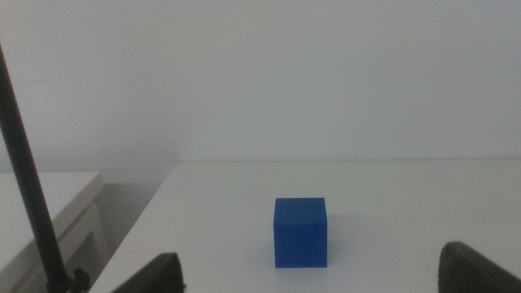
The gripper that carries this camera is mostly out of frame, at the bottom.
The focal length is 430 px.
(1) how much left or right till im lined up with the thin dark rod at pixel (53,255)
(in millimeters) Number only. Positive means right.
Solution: -273
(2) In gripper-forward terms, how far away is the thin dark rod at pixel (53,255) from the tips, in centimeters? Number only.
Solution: 30.1
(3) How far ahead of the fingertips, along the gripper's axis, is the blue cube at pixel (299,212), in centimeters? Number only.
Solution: 27.4
